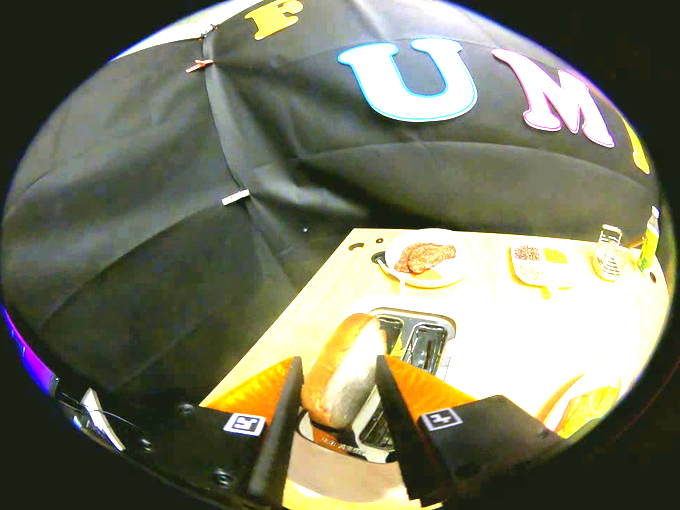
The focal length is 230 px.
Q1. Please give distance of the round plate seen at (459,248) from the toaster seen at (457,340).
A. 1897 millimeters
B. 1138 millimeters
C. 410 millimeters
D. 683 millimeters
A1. C. 410 millimeters

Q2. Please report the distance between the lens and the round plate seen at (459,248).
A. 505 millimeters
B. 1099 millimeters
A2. A. 505 millimeters

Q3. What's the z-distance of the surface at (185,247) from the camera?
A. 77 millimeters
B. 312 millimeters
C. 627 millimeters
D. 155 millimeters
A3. C. 627 millimeters

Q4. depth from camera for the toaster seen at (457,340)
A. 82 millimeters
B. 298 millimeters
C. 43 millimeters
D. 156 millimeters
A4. D. 156 millimeters

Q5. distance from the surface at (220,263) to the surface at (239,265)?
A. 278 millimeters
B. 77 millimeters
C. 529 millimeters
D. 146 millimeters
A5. B. 77 millimeters

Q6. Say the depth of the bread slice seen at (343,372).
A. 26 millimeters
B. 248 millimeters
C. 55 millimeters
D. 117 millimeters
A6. D. 117 millimeters

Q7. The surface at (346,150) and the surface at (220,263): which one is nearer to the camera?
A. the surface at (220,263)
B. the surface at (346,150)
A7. B. the surface at (346,150)

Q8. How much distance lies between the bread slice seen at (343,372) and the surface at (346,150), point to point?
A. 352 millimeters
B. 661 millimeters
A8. B. 661 millimeters

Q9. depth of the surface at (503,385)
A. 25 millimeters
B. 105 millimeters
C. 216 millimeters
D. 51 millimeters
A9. C. 216 millimeters

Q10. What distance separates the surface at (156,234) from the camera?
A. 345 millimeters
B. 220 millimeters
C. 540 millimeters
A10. C. 540 millimeters

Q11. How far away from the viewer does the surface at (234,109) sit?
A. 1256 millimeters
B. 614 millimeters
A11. B. 614 millimeters

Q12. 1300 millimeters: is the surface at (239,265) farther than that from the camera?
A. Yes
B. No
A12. B. No

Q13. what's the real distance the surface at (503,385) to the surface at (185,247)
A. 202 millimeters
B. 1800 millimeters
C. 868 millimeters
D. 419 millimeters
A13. C. 868 millimeters

